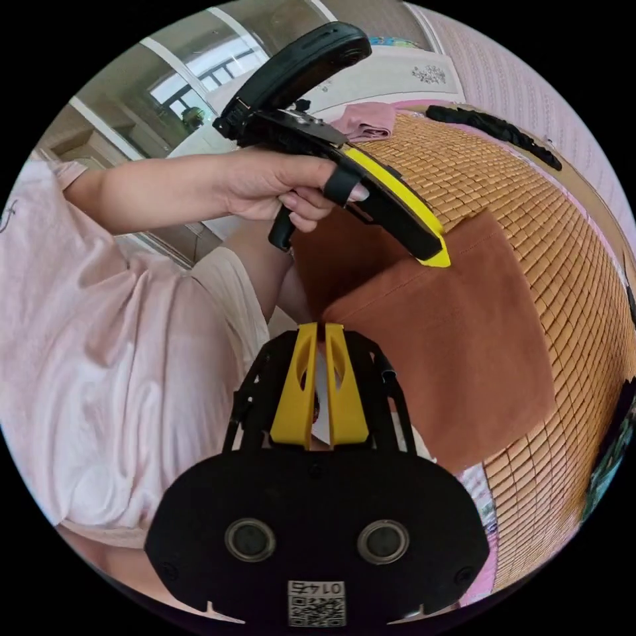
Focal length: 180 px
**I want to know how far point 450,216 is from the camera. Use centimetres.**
24.7 centimetres

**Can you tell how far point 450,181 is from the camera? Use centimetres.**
27.0 centimetres

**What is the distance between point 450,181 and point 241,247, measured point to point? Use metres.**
0.471 metres

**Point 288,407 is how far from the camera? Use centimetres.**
6.8 centimetres

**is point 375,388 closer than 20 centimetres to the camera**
yes

